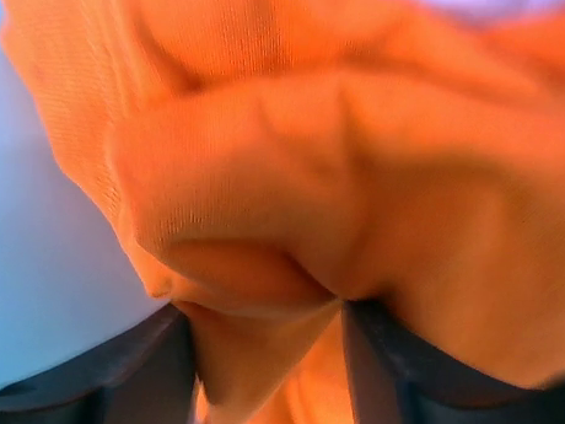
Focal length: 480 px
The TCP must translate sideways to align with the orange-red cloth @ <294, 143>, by 0.2 in to the right.
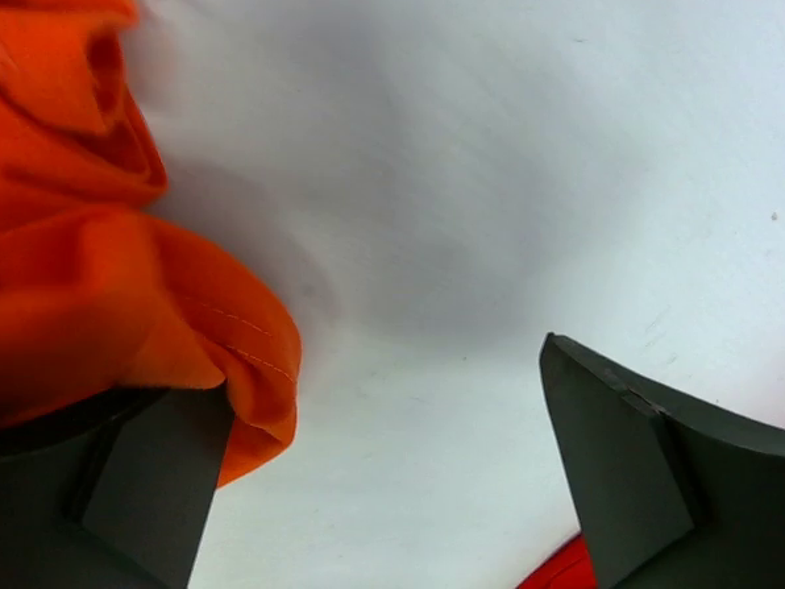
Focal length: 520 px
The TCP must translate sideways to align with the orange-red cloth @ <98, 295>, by 1.8 in to the left.
